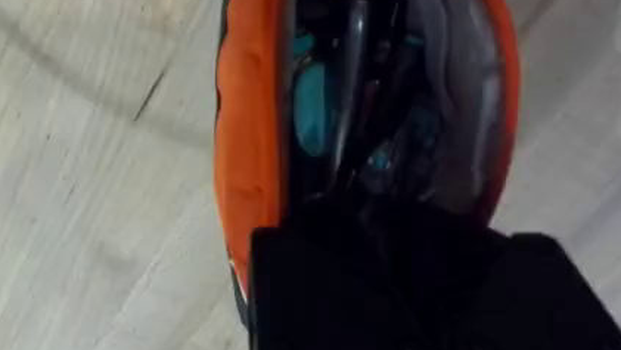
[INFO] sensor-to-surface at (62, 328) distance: 31.4 cm.
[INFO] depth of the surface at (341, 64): 22.6 cm.
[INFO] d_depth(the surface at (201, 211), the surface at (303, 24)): 6.0 cm.
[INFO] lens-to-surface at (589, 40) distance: 26.7 cm.
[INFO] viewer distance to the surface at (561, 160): 29.6 cm.
